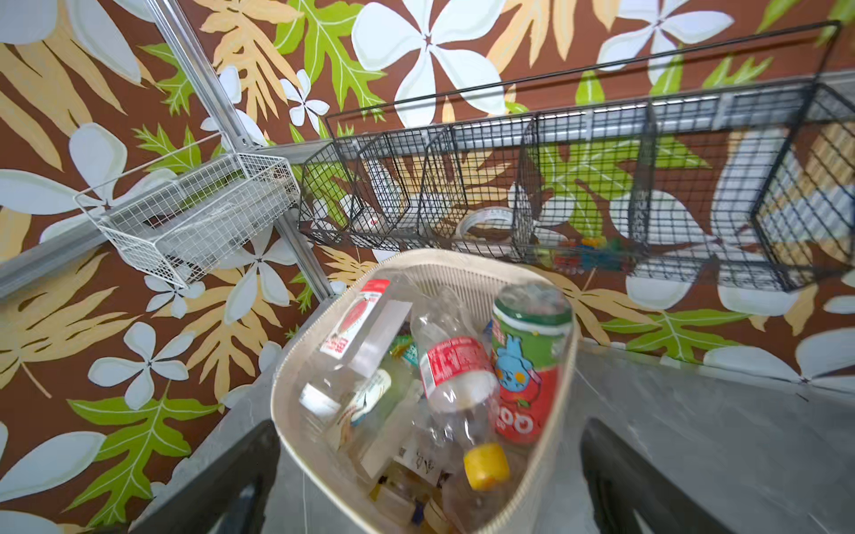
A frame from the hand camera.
Operator: Do you need to move left to be aligned with the red label at x=458, y=357?
Robot: No.
Operator: Do you need to move left to be aligned with the yellow cap?
Robot: No.
Operator: Is the red label at x=458, y=357 still farther away than 9 centimetres along the line the tool tip is pointing?
Robot: Yes.
